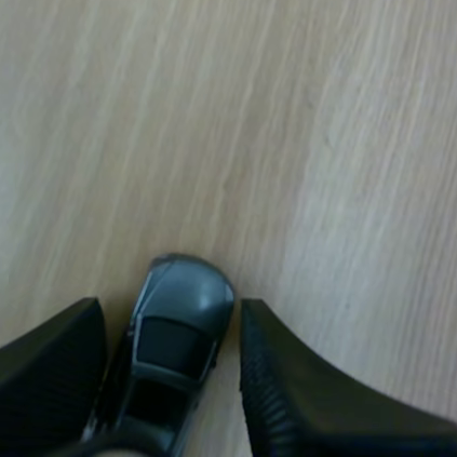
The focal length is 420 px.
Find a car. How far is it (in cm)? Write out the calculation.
Position in the image: (180, 333)
Endpoints: (125, 336), (211, 369)
Apparent span = √((211 − 125)² + (369 − 336)²) = 92 px
True span ≈ 2.5 cm
Depth = focal length × true span ÷ apparent span = 420 × 2.5 ÷ 92 = 11.4 cm
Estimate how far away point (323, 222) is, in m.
0.13
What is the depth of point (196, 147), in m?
0.13
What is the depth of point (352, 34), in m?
0.14
